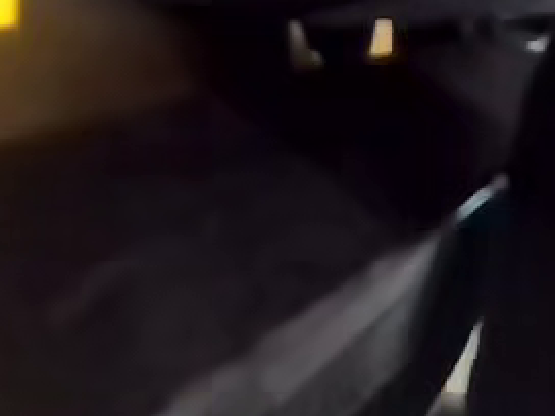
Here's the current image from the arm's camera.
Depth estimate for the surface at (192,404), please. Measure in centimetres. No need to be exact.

8 centimetres

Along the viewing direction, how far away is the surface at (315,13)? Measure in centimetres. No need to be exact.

8 centimetres

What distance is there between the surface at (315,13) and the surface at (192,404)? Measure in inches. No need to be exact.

2 inches

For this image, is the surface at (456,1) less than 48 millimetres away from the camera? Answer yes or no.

No

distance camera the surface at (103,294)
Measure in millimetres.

82 millimetres

